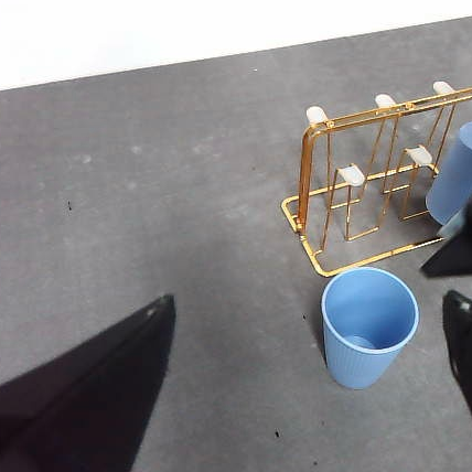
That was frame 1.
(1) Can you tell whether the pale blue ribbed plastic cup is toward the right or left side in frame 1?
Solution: right
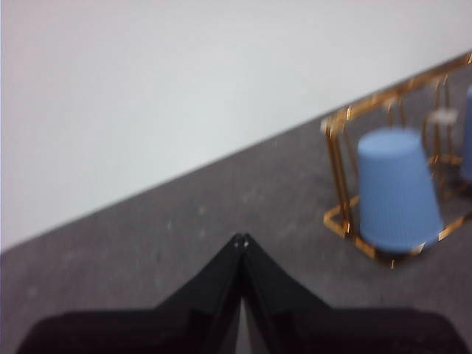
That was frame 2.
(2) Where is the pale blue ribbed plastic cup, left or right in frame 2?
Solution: right
